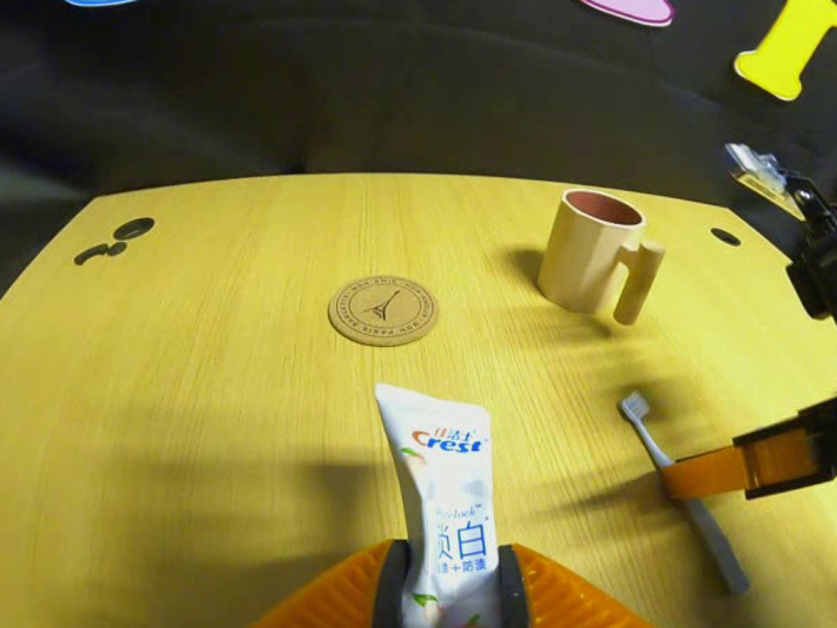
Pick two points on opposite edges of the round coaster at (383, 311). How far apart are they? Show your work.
Real span: about 9.0 cm
Opposite edges: (328, 311), (437, 311)
Span in pixels = 437 - 328 = 109 px
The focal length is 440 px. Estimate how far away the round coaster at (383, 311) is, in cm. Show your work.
Depth = focal length * real span / span in pixels = 440 * 9.0 / 109 = 36.3 cm
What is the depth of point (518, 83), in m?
0.439
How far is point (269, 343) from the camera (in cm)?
31.7
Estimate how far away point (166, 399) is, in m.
0.264
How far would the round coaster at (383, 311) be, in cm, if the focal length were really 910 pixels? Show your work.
Depth = focal length * real span / span in pixels = 910 * 9.0 / 109 = 75.1 cm
